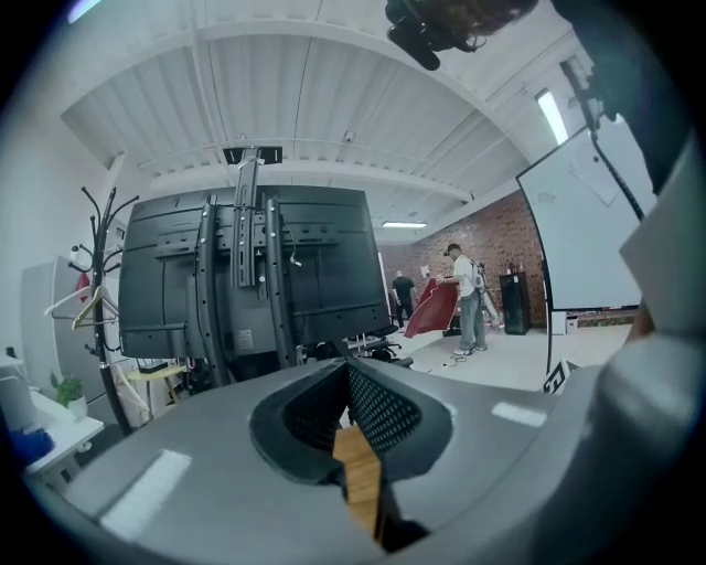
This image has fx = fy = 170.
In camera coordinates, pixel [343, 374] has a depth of 9.9 cm.
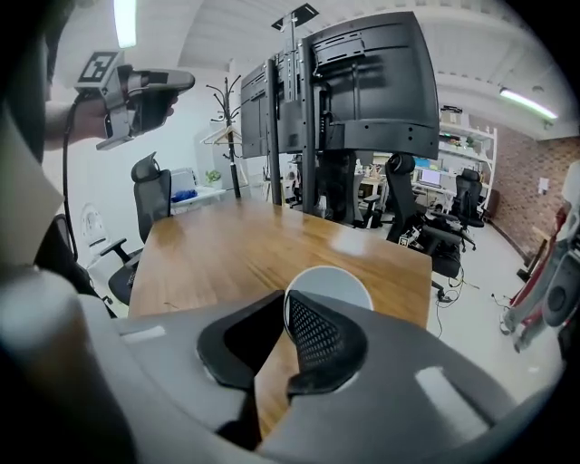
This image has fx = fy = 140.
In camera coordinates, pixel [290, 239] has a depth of 35.9 cm.
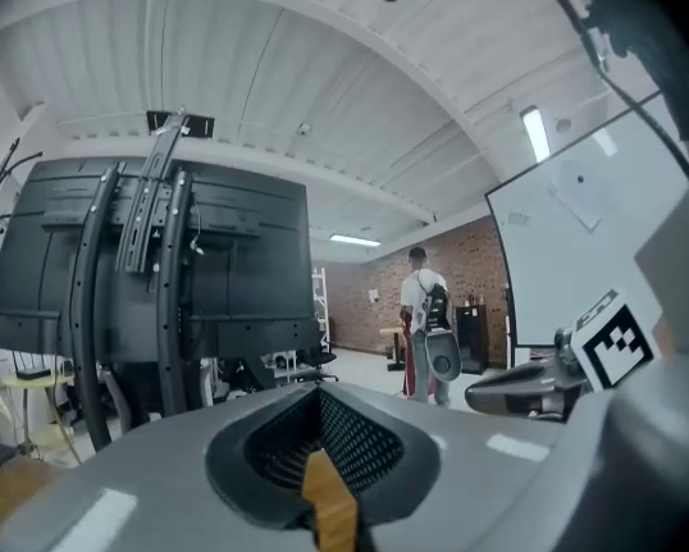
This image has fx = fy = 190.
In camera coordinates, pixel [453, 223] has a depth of 338.2 cm.
